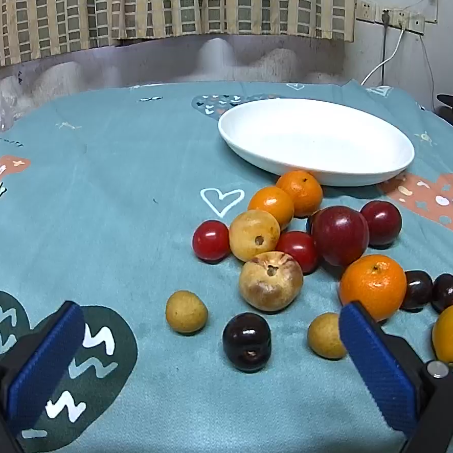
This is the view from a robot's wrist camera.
[request] After a horizontal flip of the picture, which one should I tell a viewer is the leftmost, the orange-yellow fruit @ (374, 281) or the small yellow fruit @ (186, 314)?
[reply] The orange-yellow fruit
[request] Would the orange-yellow fruit @ (374, 281) survive a crop that discards the right half of the image?
[reply] No
[request] Would turning the camera right reduce the error in centring the white plate @ (342, 145)?
[reply] Yes
